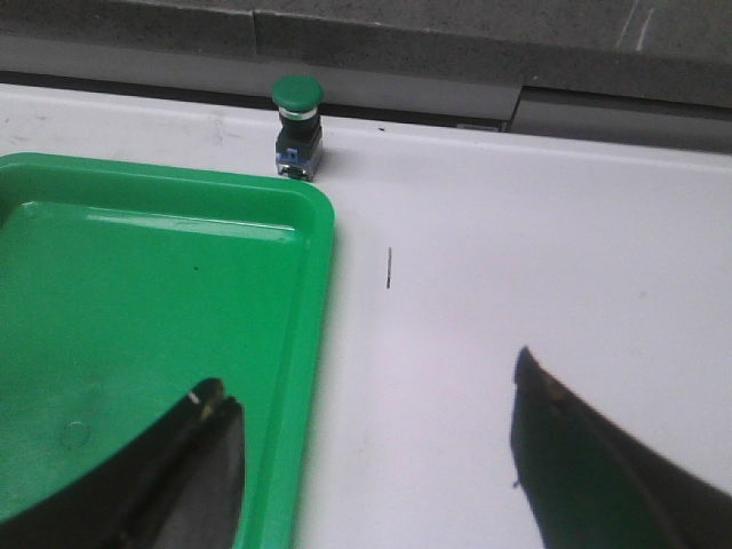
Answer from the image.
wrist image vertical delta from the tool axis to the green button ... 4.2 cm up.
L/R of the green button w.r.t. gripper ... Left.
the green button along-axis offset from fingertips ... 33.5 cm.
